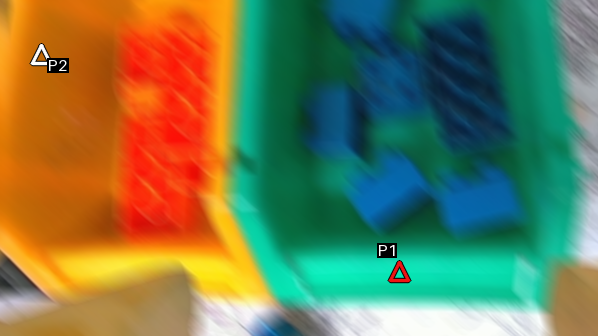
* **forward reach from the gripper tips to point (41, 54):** 5.9 inches
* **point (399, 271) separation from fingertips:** 4.1 inches
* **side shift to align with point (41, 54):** 6.2 inches left
